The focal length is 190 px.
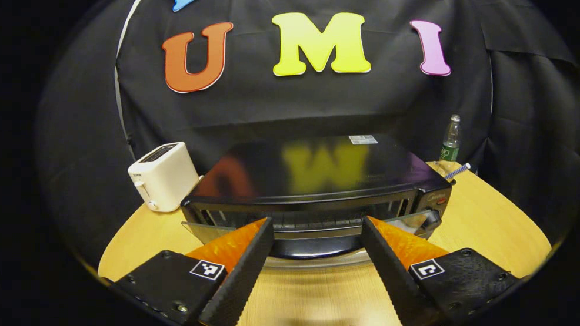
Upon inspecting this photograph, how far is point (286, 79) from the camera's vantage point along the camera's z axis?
54.9 cm

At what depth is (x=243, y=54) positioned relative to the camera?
517mm

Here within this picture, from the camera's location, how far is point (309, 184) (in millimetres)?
206

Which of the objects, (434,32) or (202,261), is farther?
(434,32)

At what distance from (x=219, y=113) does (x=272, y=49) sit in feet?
0.99

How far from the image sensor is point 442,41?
15.85 inches

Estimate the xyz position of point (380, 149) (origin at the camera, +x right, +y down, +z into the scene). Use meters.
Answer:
(0.142, -0.023, 0.272)

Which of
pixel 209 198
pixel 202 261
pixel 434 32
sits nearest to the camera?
pixel 202 261

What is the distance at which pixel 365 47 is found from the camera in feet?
1.59

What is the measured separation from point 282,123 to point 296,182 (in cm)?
43.8

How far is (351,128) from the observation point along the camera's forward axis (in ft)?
1.99

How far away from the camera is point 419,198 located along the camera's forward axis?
0.16 metres

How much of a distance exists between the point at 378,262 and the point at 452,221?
1.127 ft

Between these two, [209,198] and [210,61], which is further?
[210,61]

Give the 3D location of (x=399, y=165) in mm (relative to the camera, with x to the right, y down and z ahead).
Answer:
(143, 6, 217)

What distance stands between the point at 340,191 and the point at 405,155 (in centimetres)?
13.9

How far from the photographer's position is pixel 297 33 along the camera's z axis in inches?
18.93

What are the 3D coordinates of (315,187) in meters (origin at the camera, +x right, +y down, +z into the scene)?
(0.027, 0.030, 0.198)

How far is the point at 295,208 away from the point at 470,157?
0.98 metres

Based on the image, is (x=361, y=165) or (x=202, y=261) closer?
(x=202, y=261)

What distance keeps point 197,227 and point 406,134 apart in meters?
0.71

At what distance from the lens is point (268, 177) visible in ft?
0.76

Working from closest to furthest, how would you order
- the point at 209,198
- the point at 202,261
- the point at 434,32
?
the point at 202,261, the point at 209,198, the point at 434,32
